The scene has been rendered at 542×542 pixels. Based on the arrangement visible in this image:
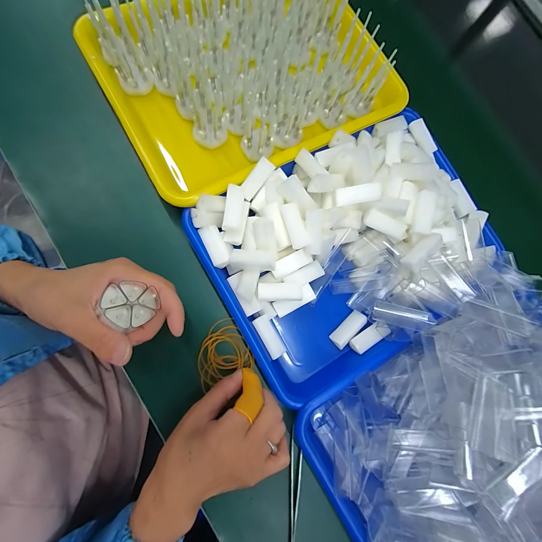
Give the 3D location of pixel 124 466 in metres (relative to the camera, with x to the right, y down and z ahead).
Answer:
(-0.189, 0.250, 0.340)

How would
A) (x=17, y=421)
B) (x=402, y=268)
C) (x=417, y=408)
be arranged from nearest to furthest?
(x=17, y=421), (x=417, y=408), (x=402, y=268)

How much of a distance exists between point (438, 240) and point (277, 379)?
22.1 cm

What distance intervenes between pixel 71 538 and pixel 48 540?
0.099 ft

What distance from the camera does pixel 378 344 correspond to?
290 millimetres

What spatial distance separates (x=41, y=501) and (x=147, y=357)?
12.3 cm

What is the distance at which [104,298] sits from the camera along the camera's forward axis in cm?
20.0

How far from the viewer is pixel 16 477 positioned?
191 millimetres

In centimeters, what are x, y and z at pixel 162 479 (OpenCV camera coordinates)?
(-8.9, 17.0, 21.7)

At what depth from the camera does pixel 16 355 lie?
0.21 metres

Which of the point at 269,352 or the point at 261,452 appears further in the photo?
the point at 269,352

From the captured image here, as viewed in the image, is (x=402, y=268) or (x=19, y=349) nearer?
(x=19, y=349)

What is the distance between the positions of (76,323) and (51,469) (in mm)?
136

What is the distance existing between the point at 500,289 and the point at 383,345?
0.15 m

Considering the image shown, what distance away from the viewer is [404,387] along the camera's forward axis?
274 millimetres

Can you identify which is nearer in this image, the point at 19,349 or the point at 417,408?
the point at 19,349

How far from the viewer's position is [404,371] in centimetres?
28.0

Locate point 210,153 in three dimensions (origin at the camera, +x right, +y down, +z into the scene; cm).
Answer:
(-8.5, -16.4, 37.1)

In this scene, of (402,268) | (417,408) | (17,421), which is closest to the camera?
(17,421)

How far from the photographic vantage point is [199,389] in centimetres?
27.4

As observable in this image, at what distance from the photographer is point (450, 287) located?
29.1cm

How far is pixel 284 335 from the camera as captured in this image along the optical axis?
296 millimetres

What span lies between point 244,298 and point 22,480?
0.21m
